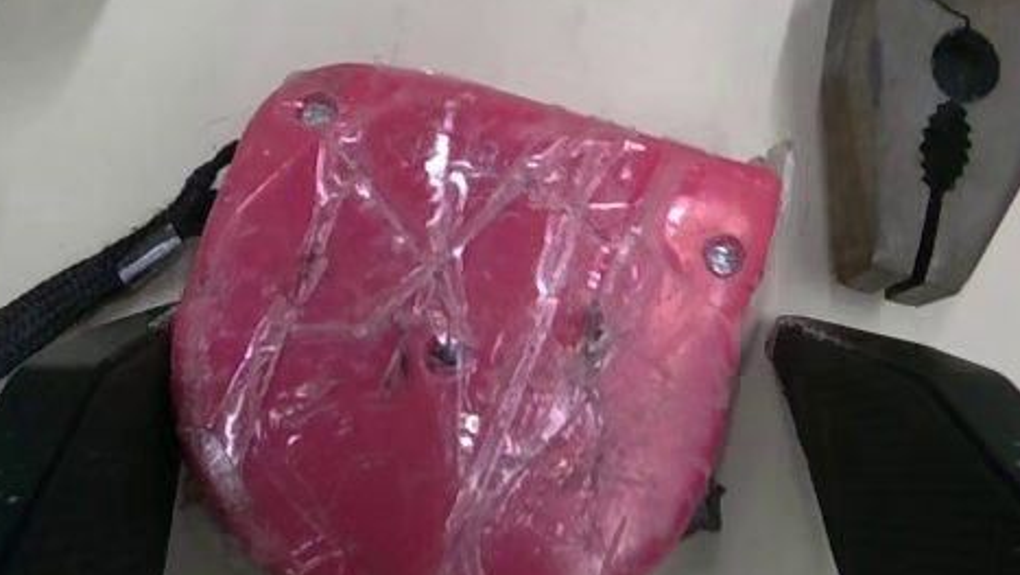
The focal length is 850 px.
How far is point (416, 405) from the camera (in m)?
0.081
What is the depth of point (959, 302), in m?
0.103
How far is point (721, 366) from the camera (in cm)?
8.4
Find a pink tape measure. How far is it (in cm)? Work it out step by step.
Pixel: (459, 381)
Opposite edges: (181, 295), (724, 429)
Span in pixels = √((724 − 181)² + (429 − 295)²) = 559 px
Physical span ≈ 5.6 cm
Distance from the camera = focal length × physical span / span in pixels = 850 × 5.6 / 559 = 8.5 cm
